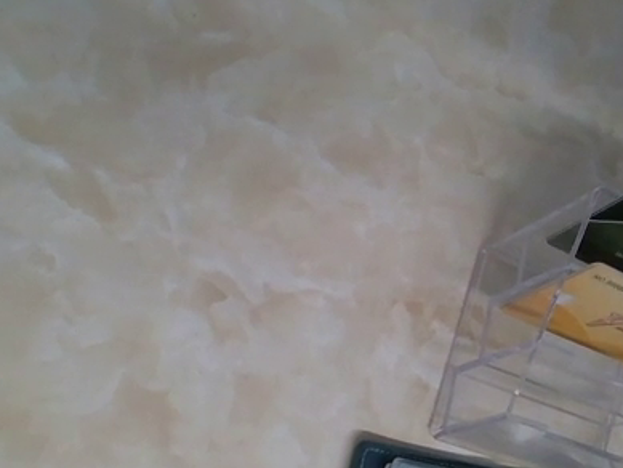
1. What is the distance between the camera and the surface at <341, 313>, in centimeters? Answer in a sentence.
The distance between the lens and the surface at <341, 313> is 28.1 centimeters.
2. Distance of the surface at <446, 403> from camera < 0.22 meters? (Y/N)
N
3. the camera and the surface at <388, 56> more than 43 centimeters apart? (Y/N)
N
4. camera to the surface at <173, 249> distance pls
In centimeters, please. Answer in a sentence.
The surface at <173, 249> is at a depth of 25.5 centimeters.
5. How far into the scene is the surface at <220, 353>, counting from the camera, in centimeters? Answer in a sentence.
The surface at <220, 353> sits 25.8 centimeters from the camera.
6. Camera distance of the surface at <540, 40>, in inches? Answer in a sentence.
From the lens, the surface at <540, 40> is about 13.3 inches away.
